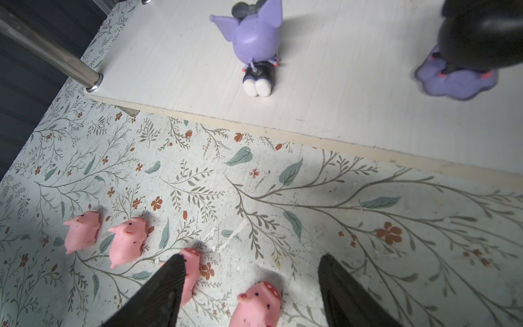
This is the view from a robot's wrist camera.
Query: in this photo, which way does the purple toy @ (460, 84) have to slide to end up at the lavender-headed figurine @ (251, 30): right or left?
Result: left
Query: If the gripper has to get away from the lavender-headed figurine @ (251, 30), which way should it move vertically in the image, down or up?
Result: down
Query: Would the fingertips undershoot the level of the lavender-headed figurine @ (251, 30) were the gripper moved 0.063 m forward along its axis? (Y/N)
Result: Y
